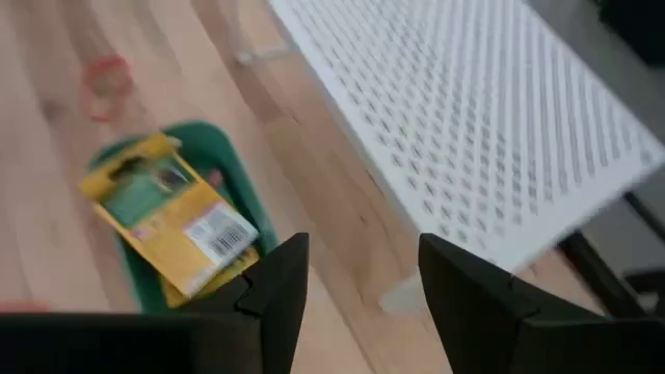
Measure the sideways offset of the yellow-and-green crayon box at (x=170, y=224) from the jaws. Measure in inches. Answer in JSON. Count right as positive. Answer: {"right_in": -5.2}
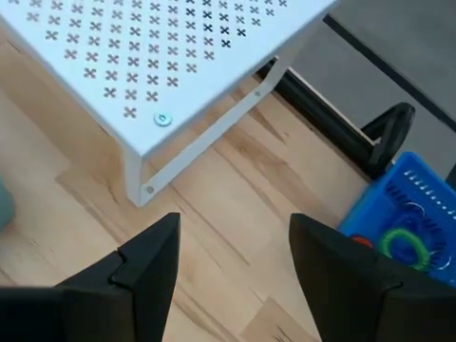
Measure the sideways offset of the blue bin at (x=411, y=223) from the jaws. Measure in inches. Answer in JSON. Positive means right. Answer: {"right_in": 8.3}
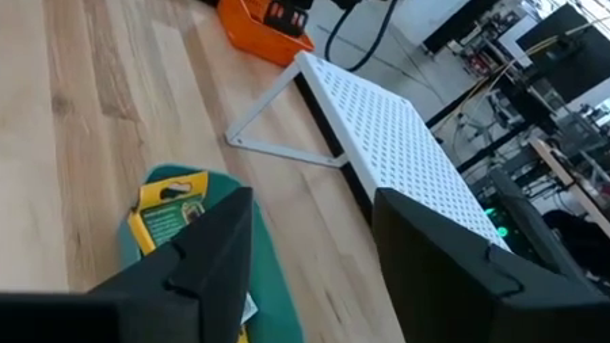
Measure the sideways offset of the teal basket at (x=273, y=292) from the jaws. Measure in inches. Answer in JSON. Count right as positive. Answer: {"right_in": -0.4}
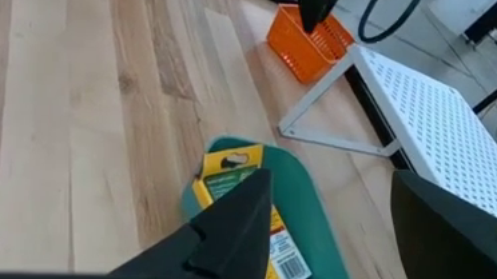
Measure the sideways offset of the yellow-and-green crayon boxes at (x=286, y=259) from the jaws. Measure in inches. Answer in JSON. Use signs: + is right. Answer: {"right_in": -0.6}
